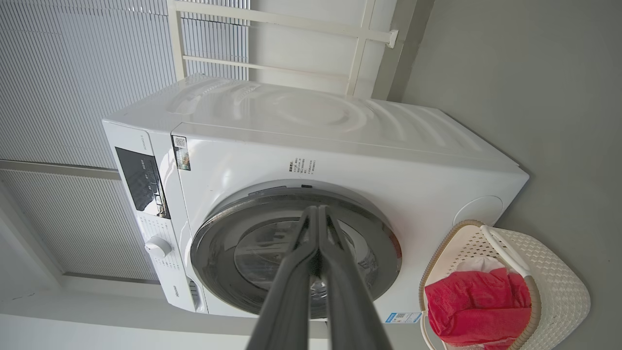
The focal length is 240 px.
Operator: How far is the spot at 521,319 from me, looking through this camera?
Robot: Approximately 430 millimeters.
Operator: distance from the machine at 340,146 to the spot at 428,56? If something is missing from the image, reply "unknown".
Robot: ~839 millimeters
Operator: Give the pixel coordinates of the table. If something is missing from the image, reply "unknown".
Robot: unknown
Operator: Give me the range from the camera to the spot at 516,300.
Robot: 464 millimeters, roughly.
